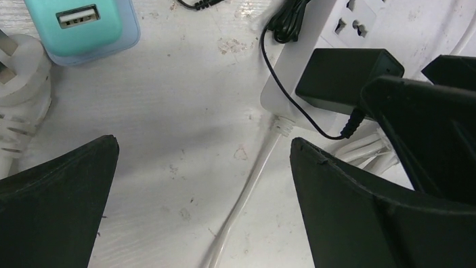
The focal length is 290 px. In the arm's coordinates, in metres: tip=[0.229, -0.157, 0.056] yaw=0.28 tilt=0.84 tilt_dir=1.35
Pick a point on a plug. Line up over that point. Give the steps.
Plug: at (343, 78)
Going straight down, the gripper lands at: (171, 123)
Offset right in the image ≈ 0.080 m
Offset up in the image ≈ 0.031 m
Image right, in the arm's axes = (cos(yaw), sin(yaw)) = (cos(0.28), sin(0.28)) = (0.961, 0.276)
Image up, in the arm's axes = (-sin(yaw), cos(yaw)) = (-0.276, 0.961)
Move = offset right × image right + offset up × image up = 0.080 × (0.961, 0.276) + 0.031 × (-0.276, 0.961) = (0.068, 0.052) m
New position = tip + move = (0.229, -0.157) + (0.068, 0.052) = (0.297, -0.105) m
Length of the move = √(0.068² + 0.052²) = 0.086 m
Lined up before the move (within 0.02 m)? 0.086 ≥ 0.02, so no
